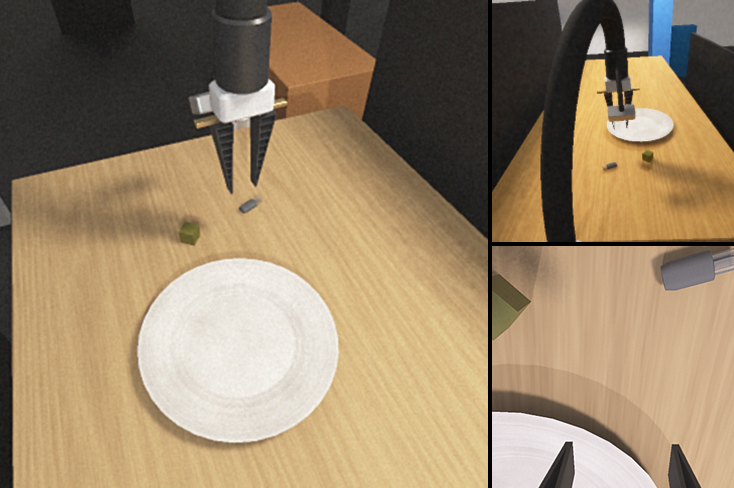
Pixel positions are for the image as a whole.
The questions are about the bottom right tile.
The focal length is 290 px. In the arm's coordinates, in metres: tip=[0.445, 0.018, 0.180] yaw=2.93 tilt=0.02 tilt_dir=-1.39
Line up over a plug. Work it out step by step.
Plug: pixel (698, 268)
Going straight down, the gripper lands at: (626, 349)
Gap right in the picture ~ 0.041 m
Gap up in the picture ~ 0.057 m
Picture right, in the arm's axes = (cos(yaw), sin(yaw)) = (cos(2.93), sin(2.93)) = (-0.978, 0.210)
Picture up, in the arm's axes = (-sin(yaw), cos(yaw)) = (-0.210, -0.978)
Move = gap right * picture right + gap up * picture up = 0.041 * (-0.978, 0.210) + 0.057 * (-0.210, -0.978) = (-0.052, -0.047) m
Target = tip + move = (0.445, 0.018) + (-0.052, -0.047) = (0.393, -0.029) m
Length of the move = sqrt((-0.052)**2 + (-0.047)**2) = 0.070 m
Already lined up (within 0.02 m)? 0.070 >= 0.02, so no
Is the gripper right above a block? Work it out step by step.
Block: pixel (493, 306)
Going straight down, the gripper lands at: (626, 349)
Gap right in the picture ~ -0.077 m
Gap up in the picture ~ 0.035 m
Picture right, in the arm's axes = (cos(yaw), sin(yaw)) = (cos(2.93), sin(2.93)) = (-0.978, 0.210)
Picture up, in the arm's axes = (-sin(yaw), cos(yaw)) = (-0.210, -0.978)
Move = gap right * picture right + gap up * picture up = -0.077 * (-0.978, 0.210) + 0.035 * (-0.210, -0.978) = (0.068, -0.050) m
Target = tip + move = (0.445, 0.018) + (0.068, -0.050) = (0.513, -0.032) m
Length of the move = sqrt(0.068**2 + (-0.050)**2) = 0.084 m
Lined up (within 0.02 m)? 0.084 >= 0.02, so no
